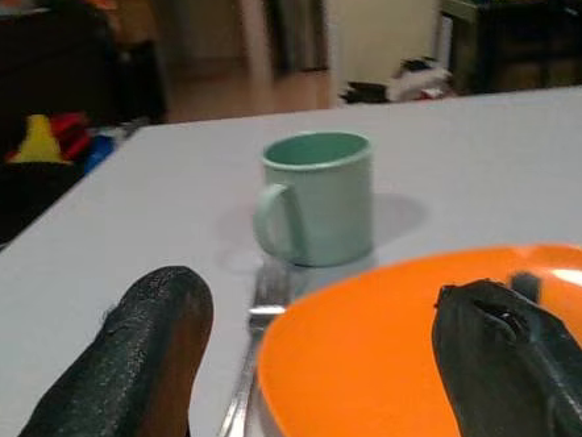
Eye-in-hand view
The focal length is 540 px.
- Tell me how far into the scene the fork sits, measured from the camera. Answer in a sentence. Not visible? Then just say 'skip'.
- I'd say 26.2 cm.
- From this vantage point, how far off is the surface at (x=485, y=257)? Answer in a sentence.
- The surface at (x=485, y=257) sits about 34.4 cm away.
